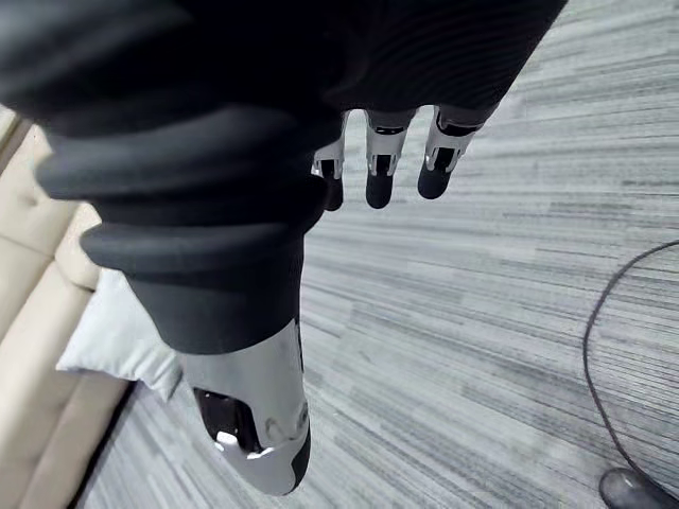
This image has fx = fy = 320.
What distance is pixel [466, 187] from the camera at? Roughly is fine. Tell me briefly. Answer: Roughly 74 centimetres from the viewpoint.
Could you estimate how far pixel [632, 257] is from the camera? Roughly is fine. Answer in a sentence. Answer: It's 52 centimetres away.
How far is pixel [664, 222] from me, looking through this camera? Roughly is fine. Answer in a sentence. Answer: The camera is 51 centimetres from pixel [664, 222].
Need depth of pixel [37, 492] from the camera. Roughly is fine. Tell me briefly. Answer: About 105 centimetres from the camera.
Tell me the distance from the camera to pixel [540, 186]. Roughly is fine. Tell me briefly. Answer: 64 centimetres, roughly.
